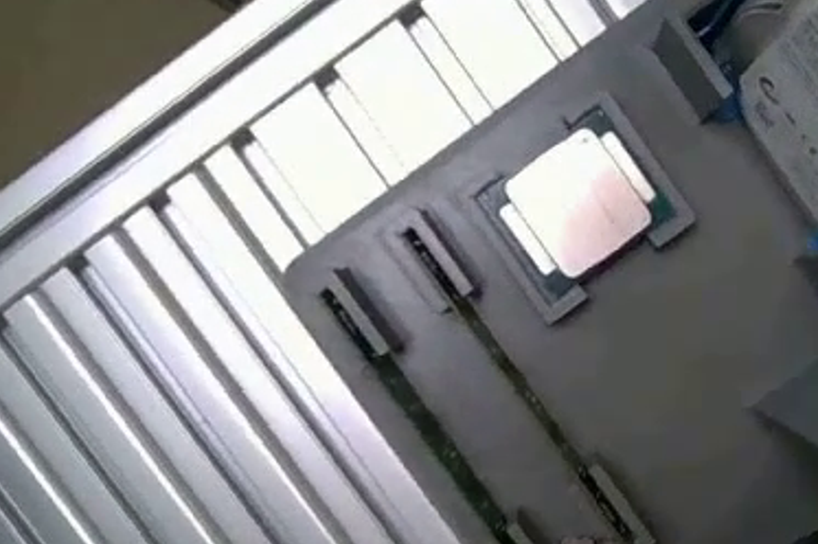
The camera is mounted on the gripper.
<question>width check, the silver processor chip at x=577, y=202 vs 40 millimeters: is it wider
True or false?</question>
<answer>True</answer>
